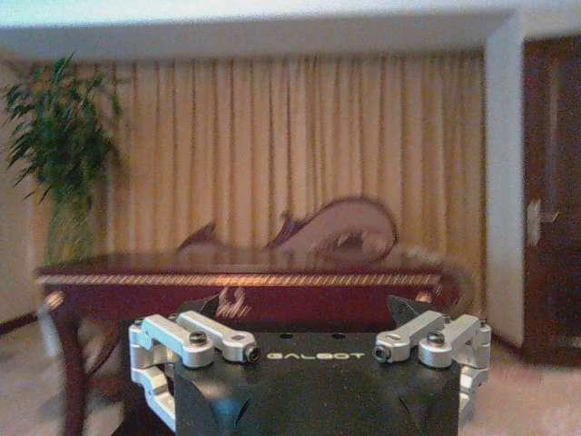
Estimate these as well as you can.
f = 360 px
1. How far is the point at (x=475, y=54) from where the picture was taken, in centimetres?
Looks like 309.9 cm.
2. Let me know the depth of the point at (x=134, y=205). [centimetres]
322.6 cm, roughly.
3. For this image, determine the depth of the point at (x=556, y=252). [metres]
Its depth is about 2.123 m.
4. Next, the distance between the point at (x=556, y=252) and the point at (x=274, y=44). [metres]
~2.452 m
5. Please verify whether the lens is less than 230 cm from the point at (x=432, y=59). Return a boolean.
False
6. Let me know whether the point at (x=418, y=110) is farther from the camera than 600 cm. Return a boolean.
False
